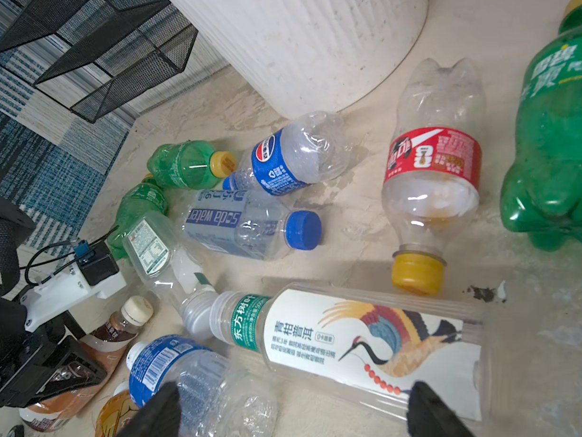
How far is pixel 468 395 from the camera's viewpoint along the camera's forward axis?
5.28 inches

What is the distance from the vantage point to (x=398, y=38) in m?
0.32

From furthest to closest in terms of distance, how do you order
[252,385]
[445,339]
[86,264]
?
1. [86,264]
2. [252,385]
3. [445,339]

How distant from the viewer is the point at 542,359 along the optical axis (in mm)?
173

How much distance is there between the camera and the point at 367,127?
32.5 cm

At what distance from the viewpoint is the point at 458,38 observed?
308 millimetres

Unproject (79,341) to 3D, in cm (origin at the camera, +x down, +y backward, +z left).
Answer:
(13.4, -37.4, 24.5)

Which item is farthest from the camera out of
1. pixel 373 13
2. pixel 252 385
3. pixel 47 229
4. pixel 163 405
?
pixel 47 229

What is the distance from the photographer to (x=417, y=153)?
0.20 meters

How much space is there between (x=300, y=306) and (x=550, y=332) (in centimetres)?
14.0

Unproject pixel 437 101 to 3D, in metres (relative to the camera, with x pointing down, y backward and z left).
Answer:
(-0.074, -0.217, -0.100)

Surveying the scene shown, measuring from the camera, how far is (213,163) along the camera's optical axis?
0.39 metres

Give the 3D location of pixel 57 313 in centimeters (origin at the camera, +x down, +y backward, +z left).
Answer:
(8.9, -32.2, 23.3)

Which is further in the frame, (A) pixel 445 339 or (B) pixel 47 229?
(B) pixel 47 229

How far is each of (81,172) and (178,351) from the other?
671 mm

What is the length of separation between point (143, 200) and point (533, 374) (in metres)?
0.46

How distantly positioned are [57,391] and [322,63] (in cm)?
40.4

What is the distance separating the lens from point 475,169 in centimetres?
19.9

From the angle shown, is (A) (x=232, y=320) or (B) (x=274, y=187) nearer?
(A) (x=232, y=320)

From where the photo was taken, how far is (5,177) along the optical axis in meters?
0.65

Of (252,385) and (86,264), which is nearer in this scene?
(252,385)

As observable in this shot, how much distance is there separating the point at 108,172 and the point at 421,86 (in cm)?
79.2

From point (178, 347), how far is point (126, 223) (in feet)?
0.72
